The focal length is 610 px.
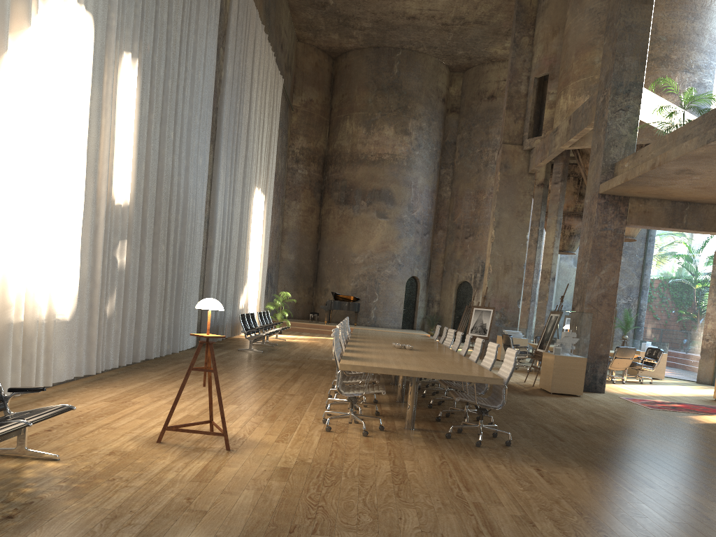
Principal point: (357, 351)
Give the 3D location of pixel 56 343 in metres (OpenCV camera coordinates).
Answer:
(-3.52, -0.09, 7.16)

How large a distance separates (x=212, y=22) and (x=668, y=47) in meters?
10.3

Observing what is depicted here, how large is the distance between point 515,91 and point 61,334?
52.3 feet

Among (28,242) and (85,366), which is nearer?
(28,242)

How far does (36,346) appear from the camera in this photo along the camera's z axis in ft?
21.5

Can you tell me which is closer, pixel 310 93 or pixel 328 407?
pixel 328 407

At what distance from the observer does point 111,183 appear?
810cm

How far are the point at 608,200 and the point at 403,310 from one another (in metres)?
14.4

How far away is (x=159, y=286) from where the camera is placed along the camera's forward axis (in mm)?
10442

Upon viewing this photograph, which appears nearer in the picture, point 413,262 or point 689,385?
point 689,385

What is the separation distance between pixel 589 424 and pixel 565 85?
36.8 ft

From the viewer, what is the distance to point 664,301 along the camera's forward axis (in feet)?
109

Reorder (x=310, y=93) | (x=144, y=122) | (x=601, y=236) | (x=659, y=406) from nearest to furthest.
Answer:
(x=144, y=122) → (x=659, y=406) → (x=601, y=236) → (x=310, y=93)

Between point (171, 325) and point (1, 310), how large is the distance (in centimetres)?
528

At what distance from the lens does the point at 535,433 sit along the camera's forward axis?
7319 mm

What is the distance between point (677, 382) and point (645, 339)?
19.1 metres

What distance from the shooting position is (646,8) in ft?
37.9

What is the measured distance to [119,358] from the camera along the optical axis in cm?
911

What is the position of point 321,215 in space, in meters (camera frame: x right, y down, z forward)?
(-1.61, -5.99, 26.97)

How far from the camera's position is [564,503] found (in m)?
4.65

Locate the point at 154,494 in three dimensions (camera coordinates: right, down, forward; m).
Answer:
(-1.33, 0.94, 4.02)

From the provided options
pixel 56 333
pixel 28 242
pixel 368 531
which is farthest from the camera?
pixel 56 333

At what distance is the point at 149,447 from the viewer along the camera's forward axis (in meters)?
5.14
